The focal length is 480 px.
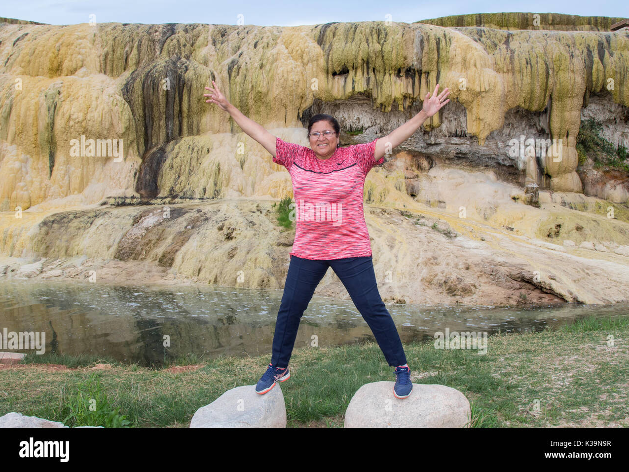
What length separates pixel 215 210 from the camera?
16.5 metres

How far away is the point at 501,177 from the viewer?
68.0ft

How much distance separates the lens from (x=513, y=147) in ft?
68.7

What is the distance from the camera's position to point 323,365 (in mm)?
5617

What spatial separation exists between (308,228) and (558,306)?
10410 millimetres

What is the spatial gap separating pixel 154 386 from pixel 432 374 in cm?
283

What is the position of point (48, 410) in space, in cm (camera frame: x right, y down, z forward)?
(-209, 137, 380)

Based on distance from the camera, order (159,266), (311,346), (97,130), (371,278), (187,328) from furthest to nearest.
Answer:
(97,130) → (159,266) → (187,328) → (311,346) → (371,278)

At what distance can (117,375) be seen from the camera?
228 inches

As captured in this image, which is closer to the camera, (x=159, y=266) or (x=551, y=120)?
(x=159, y=266)

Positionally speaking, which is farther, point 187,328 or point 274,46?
point 274,46

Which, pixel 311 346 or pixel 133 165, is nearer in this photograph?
pixel 311 346

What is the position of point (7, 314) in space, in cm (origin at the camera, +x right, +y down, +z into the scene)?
(-649, 166, 1023)

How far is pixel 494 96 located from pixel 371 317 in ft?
63.7

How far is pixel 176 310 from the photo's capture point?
10981 millimetres

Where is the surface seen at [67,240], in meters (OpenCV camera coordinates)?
(-8.17, 0.16, 16.00)

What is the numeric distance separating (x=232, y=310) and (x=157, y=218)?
6752 mm

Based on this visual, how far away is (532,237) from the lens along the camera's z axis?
16957 mm

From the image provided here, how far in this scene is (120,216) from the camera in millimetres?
16682

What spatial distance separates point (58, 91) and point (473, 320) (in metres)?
18.9

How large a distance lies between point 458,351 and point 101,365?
481cm

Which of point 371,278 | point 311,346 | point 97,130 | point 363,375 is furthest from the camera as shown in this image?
point 97,130

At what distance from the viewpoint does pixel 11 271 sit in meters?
15.0
